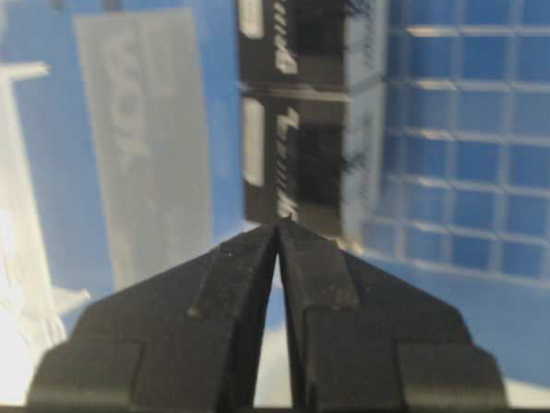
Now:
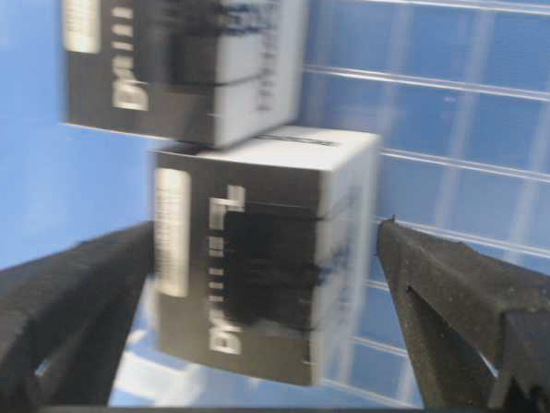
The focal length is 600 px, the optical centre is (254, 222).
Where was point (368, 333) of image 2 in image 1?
[450, 222]
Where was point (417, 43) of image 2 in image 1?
[472, 8]
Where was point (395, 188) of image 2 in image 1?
[463, 112]
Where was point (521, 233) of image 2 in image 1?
out of view
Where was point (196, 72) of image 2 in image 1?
[329, 42]
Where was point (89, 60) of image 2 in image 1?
[256, 42]
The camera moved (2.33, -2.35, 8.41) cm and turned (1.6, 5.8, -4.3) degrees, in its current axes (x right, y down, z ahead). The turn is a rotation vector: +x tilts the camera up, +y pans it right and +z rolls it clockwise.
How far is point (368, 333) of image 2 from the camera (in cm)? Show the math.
In image 1: (450, 222)
Lens distortion: small
Without the rotation = (450, 222) rotated by (-1.6, -5.8, 4.3) degrees = (384, 251)
Shift in y = 251 - 333 = -82 px
Pixels from centre = 251 - 222 = 29 px
Depth = (focal length * move down - pixels from centre * move ahead) / shift = (600 * (-2.35) - 29 * 8.41) / (-82) = (-1410 - 243.89) / (-82) = -1653.89 / (-82) = 20.2 cm
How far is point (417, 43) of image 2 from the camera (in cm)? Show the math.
In image 1: (472, 8)
Lens distortion: small
Without the rotation = (472, 8) rotated by (-1.6, -5.8, 4.3) degrees = (418, 47)
Shift in y = 47 - 43 = 4 px, too small to triangulate
Depth by eye ≈ 16.7 cm
